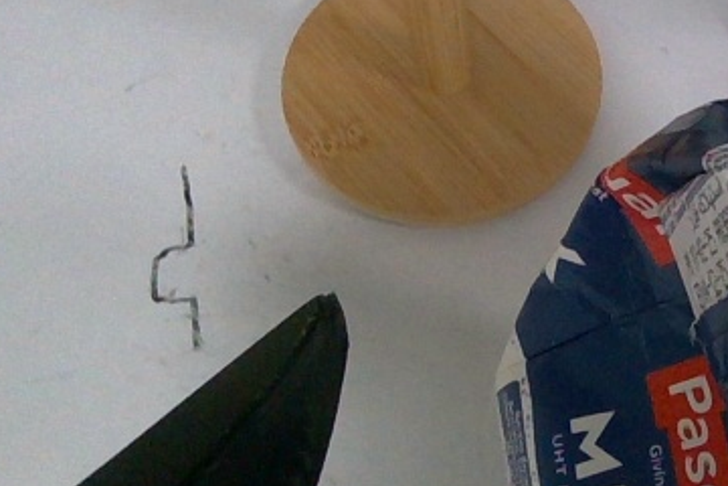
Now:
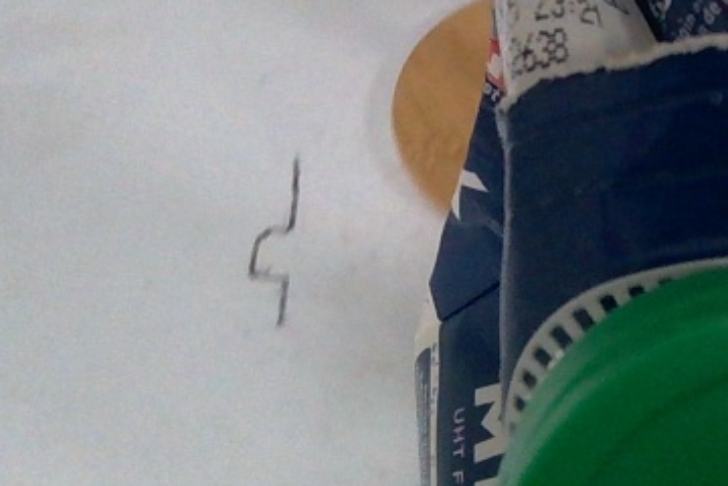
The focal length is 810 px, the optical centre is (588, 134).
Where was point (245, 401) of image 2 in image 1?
hidden
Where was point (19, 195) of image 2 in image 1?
out of view
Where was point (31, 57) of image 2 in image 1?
out of view
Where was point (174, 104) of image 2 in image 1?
[32, 127]
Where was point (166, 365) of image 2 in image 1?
[76, 413]
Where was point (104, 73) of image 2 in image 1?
out of view
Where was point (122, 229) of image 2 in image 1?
out of view
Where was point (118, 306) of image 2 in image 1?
[6, 359]
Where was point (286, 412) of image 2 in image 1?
hidden
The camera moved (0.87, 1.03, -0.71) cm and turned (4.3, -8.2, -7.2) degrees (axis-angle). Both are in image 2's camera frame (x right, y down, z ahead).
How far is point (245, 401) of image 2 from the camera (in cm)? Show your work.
Same point in image 1: hidden, so can't triangulate
Estimated depth: about 27.9 cm
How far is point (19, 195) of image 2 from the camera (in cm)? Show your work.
Same point in image 1: out of view, so can't triangulate
Estimated depth: about 32.2 cm
